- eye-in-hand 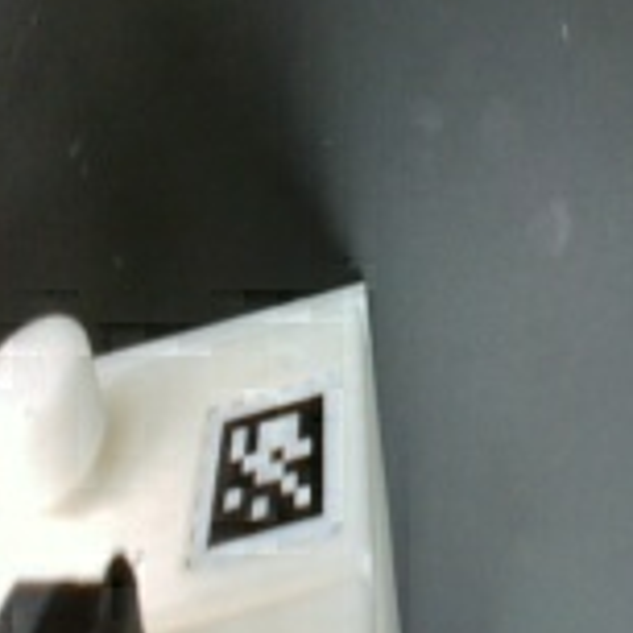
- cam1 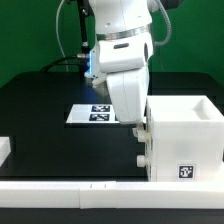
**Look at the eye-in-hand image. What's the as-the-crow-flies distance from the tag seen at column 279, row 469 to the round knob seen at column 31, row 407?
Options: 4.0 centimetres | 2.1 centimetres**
4.0 centimetres

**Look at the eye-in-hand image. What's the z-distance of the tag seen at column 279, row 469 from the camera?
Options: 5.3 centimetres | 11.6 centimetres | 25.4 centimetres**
11.6 centimetres

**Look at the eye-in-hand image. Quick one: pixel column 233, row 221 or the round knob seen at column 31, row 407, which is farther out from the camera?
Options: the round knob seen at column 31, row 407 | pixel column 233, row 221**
pixel column 233, row 221

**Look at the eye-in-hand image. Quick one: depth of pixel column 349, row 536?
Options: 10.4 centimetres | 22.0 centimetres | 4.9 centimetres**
10.4 centimetres

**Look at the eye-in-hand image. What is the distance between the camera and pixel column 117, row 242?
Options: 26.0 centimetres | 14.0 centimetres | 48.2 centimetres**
14.0 centimetres

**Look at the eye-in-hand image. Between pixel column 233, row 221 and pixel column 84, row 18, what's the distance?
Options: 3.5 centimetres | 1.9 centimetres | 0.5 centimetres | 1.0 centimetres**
3.5 centimetres

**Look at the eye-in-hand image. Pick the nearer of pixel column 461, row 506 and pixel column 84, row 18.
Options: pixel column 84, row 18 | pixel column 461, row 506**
pixel column 84, row 18

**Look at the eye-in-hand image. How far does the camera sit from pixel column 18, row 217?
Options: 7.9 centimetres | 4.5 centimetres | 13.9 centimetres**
13.9 centimetres

